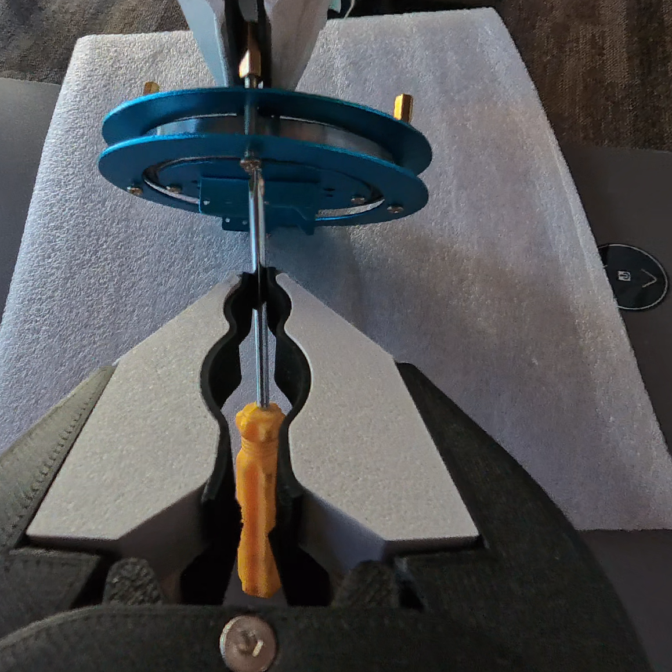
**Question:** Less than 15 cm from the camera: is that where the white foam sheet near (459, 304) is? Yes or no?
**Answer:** No.

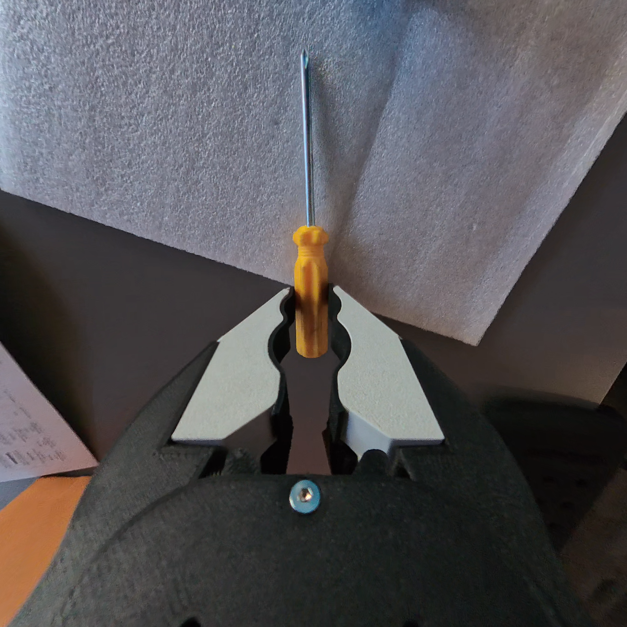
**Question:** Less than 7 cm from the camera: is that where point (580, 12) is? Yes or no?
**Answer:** No.

